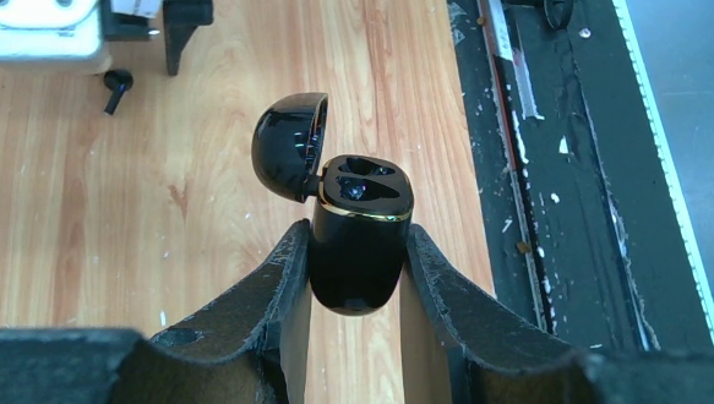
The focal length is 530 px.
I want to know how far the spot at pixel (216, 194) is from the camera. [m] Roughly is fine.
About 0.34 meters

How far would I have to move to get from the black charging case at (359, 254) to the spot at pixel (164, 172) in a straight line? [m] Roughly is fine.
About 0.26 meters

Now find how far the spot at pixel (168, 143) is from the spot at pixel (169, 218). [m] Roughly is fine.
About 0.05 meters

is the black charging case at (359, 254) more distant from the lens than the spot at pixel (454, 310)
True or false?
True

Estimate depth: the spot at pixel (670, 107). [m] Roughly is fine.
About 0.43 meters

